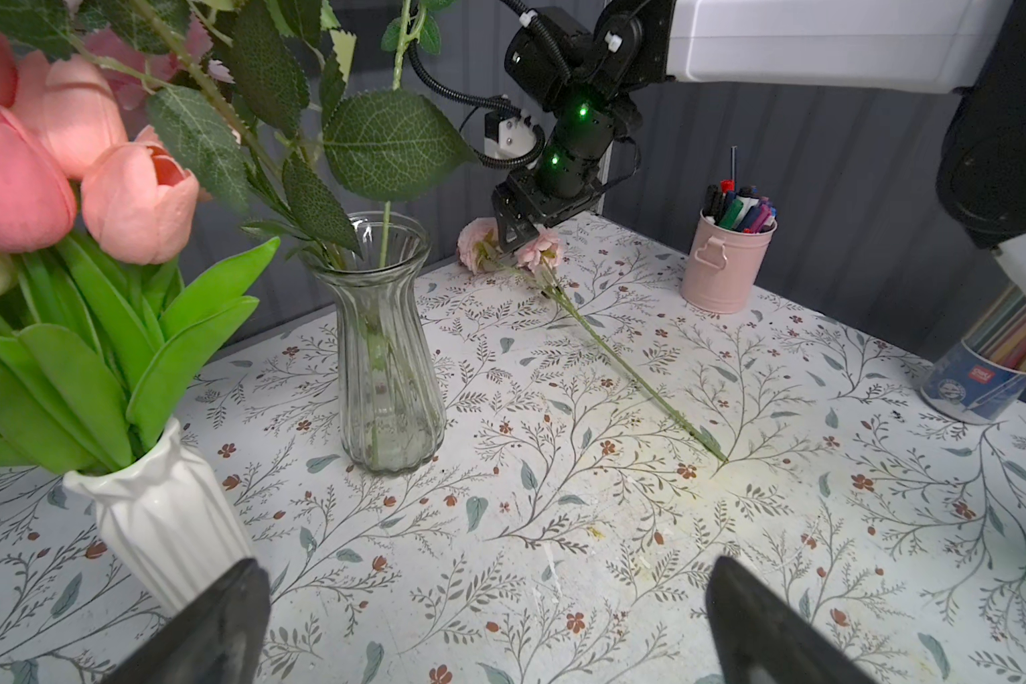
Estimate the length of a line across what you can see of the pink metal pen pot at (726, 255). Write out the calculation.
True size ≈ 10.7 cm
Edges: (710, 311), (735, 232)
Size in the image = √((735 - 710)² + (311 - 232)²) = 83 px
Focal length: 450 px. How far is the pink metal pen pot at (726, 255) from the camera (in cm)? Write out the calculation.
Depth = focal length · true size / size in the image = 450 · 10.7 / 83 = 58.0 cm
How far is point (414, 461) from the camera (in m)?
0.420
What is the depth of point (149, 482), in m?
0.231
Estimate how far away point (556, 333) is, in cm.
59.9
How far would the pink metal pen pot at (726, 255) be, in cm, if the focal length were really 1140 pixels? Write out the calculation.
Depth = focal length · true size / size in the image = 1140 · 10.7 / 83 = 147.0 cm
